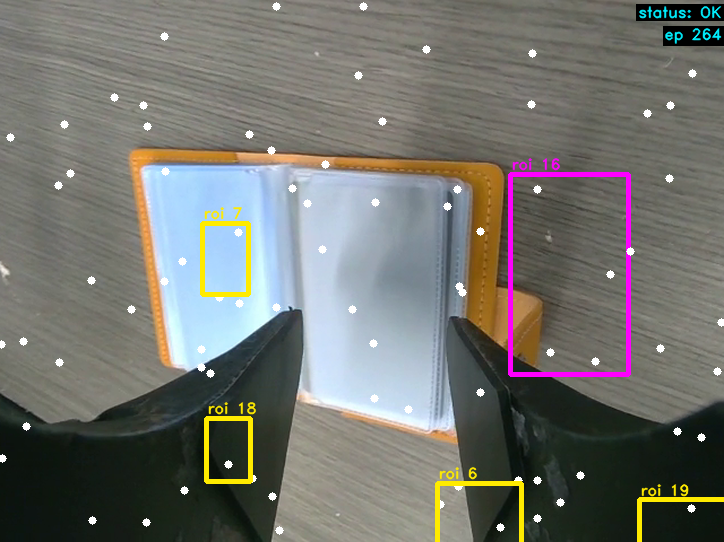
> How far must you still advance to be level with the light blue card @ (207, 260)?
5.1 centimetres
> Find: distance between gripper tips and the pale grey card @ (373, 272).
3.1 centimetres
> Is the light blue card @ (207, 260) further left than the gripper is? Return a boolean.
true
